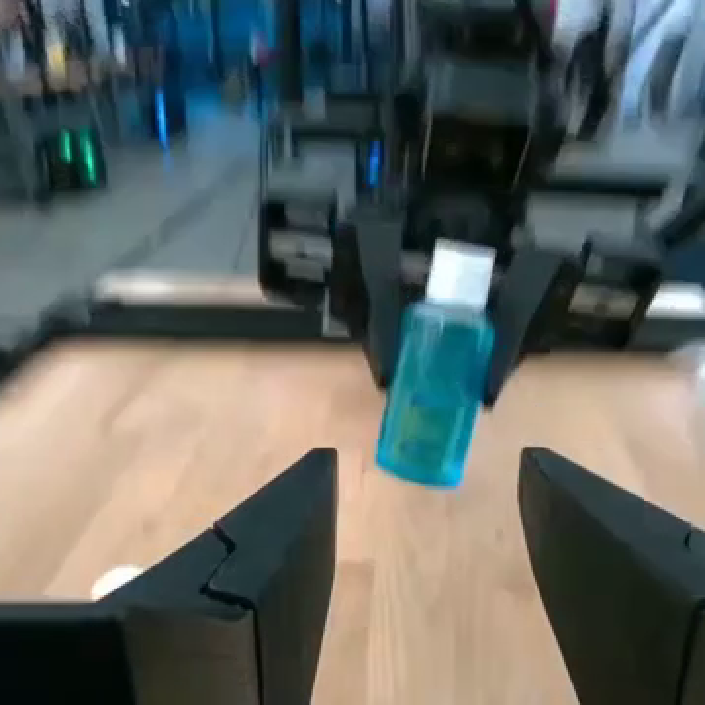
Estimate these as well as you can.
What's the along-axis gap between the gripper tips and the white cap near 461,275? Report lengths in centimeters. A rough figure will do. 13
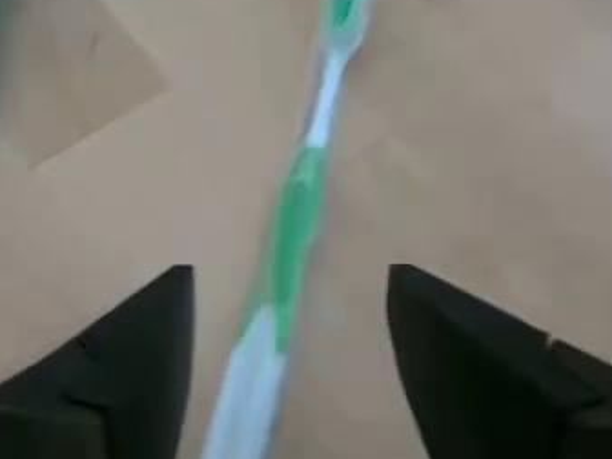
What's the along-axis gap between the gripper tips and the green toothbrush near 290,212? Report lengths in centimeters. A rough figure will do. 6
